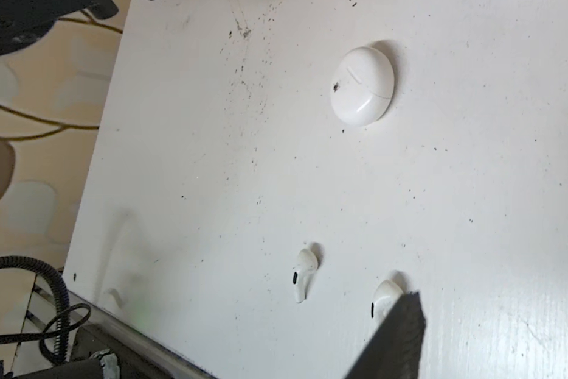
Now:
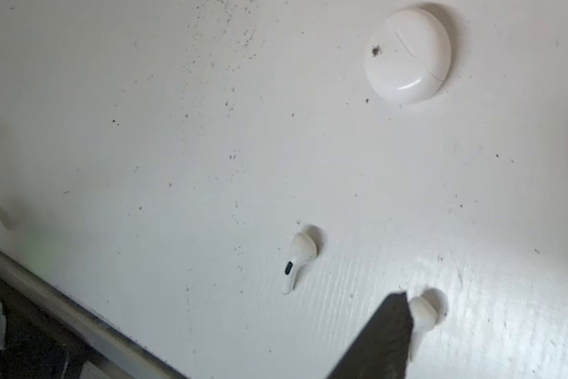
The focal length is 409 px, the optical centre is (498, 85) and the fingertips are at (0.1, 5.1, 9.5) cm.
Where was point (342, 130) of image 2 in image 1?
[327, 159]
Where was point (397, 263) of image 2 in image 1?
[374, 258]
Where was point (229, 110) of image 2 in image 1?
[254, 166]
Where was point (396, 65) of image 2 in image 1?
[351, 94]
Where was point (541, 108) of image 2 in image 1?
[462, 101]
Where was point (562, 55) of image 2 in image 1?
[473, 54]
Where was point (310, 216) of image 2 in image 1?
[312, 235]
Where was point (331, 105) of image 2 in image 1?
[318, 141]
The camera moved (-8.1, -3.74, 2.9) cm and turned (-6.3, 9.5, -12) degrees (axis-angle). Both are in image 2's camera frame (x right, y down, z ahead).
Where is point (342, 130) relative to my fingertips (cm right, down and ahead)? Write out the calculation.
Match in image 1: (327, 159)
Lens distortion: small
With the camera's turn undone = (327, 159) rotated by (6.3, -9.5, 12) degrees = (235, 71)
Disparity in x = 235 - 342 = -107 px
Pixels from centre = 235 - 498 = -263 px
Depth = (focal length * move right - pixels from centre * move ahead) / disparity = (409 * (-8.1) - (-263) * 2.9) / (-107) = (-3312.9 - (-762.7)) / (-107) = -2550.2 / (-107) = 23.8 cm
Right of the camera = (x - centre x) * depth / focal length = (342 - 498) * 23.8 / 409 = -9.1 cm
Down from the camera = (y - centre y) * depth / focal length = (130 - 85) * 23.8 / 409 = 2.6 cm
From the fingertips = (right, down, depth) - fingertips = (-9.1, 2.6, 23.8) - (0.1, 5.1, 9.5) = (-9.2, -2.5, 14.3) cm
Between the fingers? no
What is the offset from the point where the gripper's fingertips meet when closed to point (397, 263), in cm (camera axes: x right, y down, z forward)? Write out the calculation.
Match in image 1: (374, 258)
Lens distortion: small
With the camera's turn undone = (374, 258) rotated by (6.3, -9.5, 12) degrees = (271, 181)
Disparity in x = 271 - 397 = -126 px
Pixels from centre = 271 - 498 = -227 px
Depth = (focal length * move right - pixels from centre * move ahead) / disparity = (409 * (-8.1) - (-227) * 2.9) / (-126) = (-3312.9 - (-658.3)) / (-126) = -2654.6 / (-126) = 21.1 cm
Right of the camera: about -5.2 cm
Down from the camera: about 8.5 cm
From the fingertips = (right, down, depth) - fingertips = (-5.2, 8.5, 21.1) - (0.1, 5.1, 9.5) = (-5.3, 3.4, 11.6) cm
Between the fingers? no
